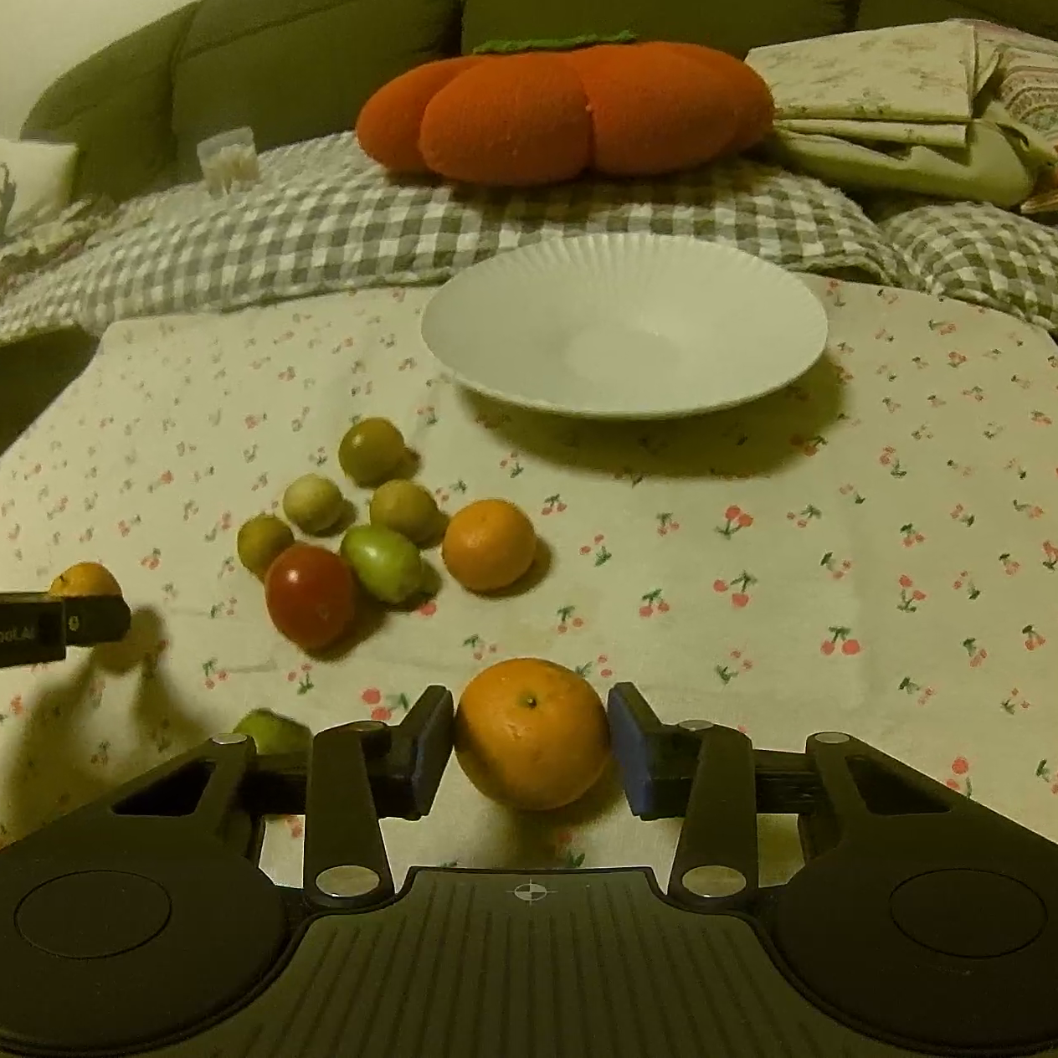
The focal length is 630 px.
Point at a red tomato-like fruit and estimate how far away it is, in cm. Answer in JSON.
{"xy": [310, 583], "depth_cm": 20.8}
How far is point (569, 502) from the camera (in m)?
0.26
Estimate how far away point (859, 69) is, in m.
0.43
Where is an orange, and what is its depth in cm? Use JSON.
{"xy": [529, 735], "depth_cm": 12.8}
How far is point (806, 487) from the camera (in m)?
0.25
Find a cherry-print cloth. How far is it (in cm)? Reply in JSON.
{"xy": [924, 553], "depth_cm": 22.0}
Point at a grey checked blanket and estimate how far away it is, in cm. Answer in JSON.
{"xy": [324, 221], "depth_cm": 44.0}
